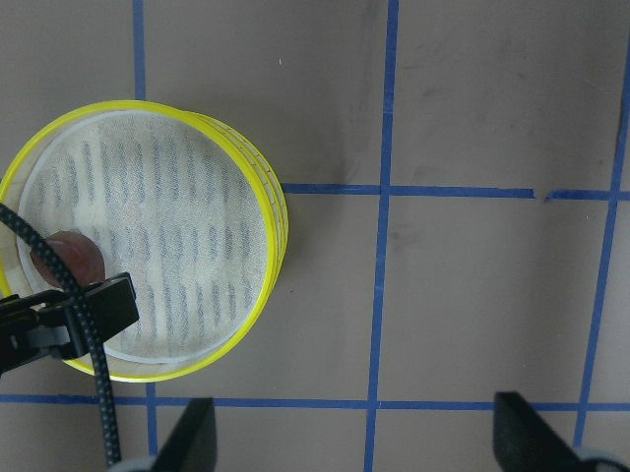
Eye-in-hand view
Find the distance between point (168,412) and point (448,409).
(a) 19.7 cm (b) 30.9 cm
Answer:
(b) 30.9 cm
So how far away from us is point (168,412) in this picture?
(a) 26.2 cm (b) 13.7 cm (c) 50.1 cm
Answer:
(c) 50.1 cm
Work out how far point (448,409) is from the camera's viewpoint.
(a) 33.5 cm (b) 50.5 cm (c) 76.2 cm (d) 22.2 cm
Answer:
(b) 50.5 cm
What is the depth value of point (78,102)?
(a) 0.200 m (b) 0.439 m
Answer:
(b) 0.439 m
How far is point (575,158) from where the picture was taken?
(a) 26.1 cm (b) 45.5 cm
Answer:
(b) 45.5 cm
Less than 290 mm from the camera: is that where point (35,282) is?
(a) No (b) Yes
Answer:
(a) No
